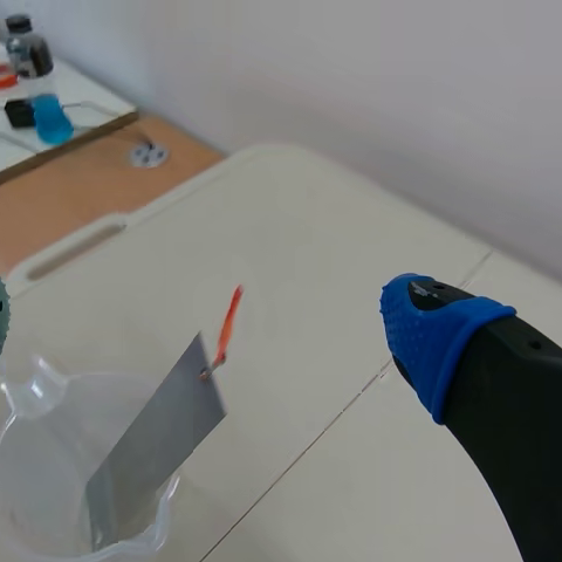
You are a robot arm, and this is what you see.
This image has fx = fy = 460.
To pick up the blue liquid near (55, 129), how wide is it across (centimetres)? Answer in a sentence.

The real width of the blue liquid near (55, 129) is roughly 6.1 centimeters.

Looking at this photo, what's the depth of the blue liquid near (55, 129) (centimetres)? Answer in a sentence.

From the lens, the blue liquid near (55, 129) is about 89.1 centimeters away.

